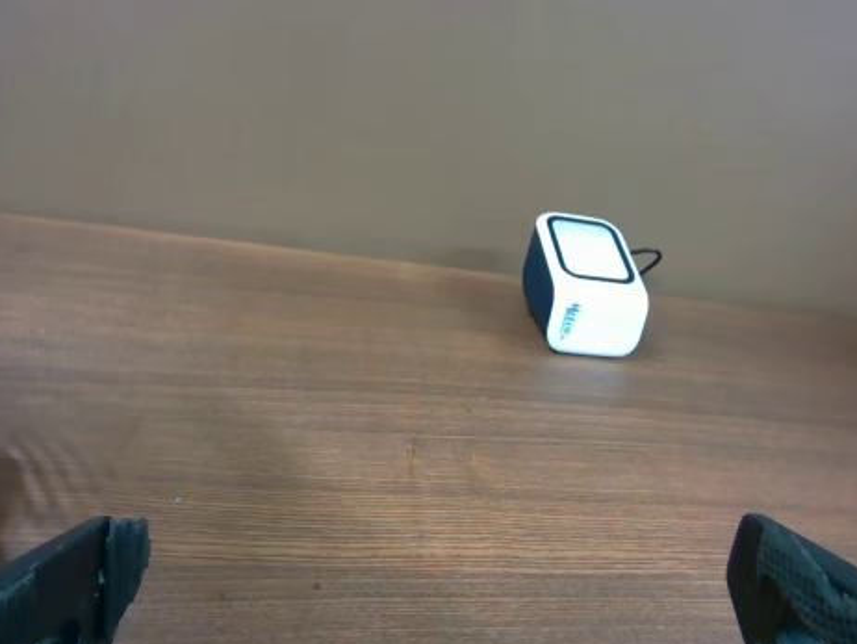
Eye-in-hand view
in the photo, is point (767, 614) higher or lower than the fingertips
Lower.
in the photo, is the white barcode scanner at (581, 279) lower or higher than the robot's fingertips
Higher.
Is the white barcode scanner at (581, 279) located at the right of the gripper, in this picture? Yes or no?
Yes.
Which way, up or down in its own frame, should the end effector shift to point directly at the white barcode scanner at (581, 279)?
Down.
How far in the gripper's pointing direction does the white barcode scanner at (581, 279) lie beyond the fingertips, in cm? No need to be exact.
41 cm.
